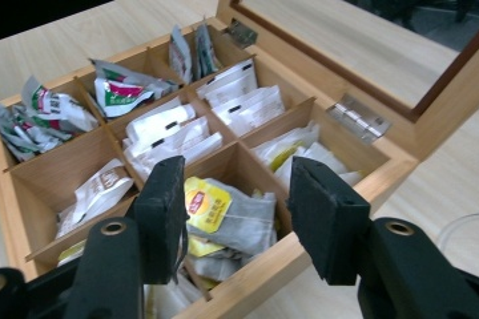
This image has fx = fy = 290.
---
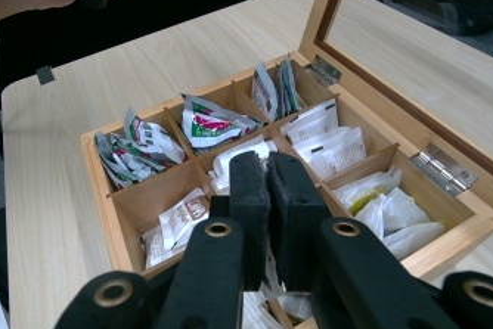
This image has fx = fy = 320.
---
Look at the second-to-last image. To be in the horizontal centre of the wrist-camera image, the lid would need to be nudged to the left.
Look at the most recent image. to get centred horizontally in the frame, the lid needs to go left.
